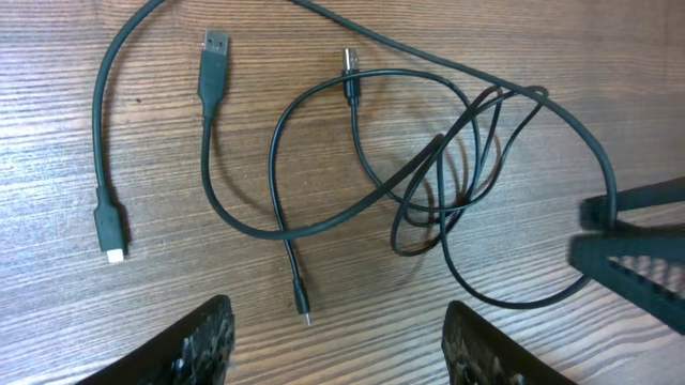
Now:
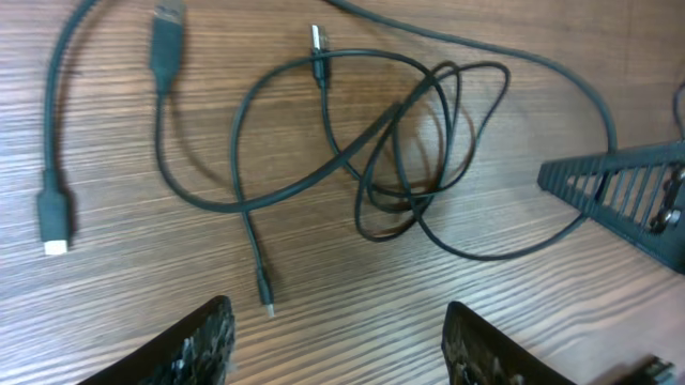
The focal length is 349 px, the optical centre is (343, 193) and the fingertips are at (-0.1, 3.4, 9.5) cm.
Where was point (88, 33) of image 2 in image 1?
[145, 66]
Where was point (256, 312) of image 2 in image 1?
[293, 321]
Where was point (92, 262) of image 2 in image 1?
[145, 270]
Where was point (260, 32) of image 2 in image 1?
[297, 57]
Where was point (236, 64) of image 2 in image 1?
[274, 87]
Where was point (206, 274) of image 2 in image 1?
[246, 283]
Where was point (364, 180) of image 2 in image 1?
[402, 206]
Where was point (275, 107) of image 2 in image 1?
[310, 125]
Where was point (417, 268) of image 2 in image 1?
[449, 281]
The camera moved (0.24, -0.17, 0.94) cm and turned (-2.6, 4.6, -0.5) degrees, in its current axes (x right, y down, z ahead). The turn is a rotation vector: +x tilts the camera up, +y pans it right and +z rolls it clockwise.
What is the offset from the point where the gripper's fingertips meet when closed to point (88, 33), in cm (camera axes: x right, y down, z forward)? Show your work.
Same point in image 1: (145, 66)
Lens distortion: small, but the parallax is too slight for a reliable depth
Depth by eye ~ 16.7 cm
Right of the camera ~ -12.4 cm
Down from the camera ~ -7.8 cm
From the fingertips = (right, down, depth) - fingertips = (-12.4, -7.8, 16.7) - (-0.1, 3.4, 9.5) = (-12.3, -11.2, 7.2) cm
Is that point where the fingertips would close? no
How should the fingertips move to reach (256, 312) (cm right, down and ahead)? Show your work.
Same point in image 1: (293, 321)
Lens distortion: small
Corrected for the turn = (293, 321) rotated by (2.6, -4.6, 0.5) degrees = (264, 305)
Parallax in x = 264 - 256 = 8 px, too small to triangulate
Depth by eye ~ 21.6 cm
Right of the camera = (x - centre x) * depth / focal length = (256 - 343) * 21.6 / 349 = -5.4 cm
Down from the camera = (y - centre y) * depth / focal length = (312 - 193) * 21.6 / 349 = 7.4 cm
From the fingertips = (right, down, depth) - fingertips = (-5.4, 7.4, 21.6) - (-0.1, 3.4, 9.5) = (-5.3, 4.0, 12.1) cm
Is that point where the fingertips would close? no
